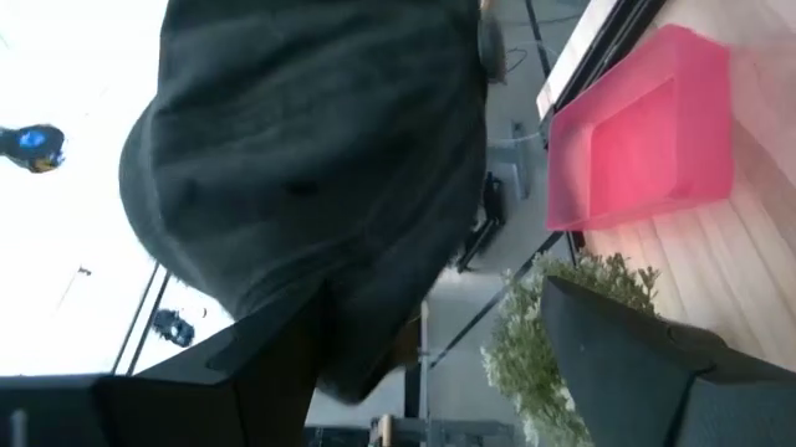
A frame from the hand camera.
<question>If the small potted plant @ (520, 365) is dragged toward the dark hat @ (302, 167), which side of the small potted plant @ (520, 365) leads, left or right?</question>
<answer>left</answer>
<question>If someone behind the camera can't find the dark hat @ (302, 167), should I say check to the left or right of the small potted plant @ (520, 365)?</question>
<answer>left</answer>
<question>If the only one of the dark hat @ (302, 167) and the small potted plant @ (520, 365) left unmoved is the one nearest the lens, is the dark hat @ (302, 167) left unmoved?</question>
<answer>yes</answer>
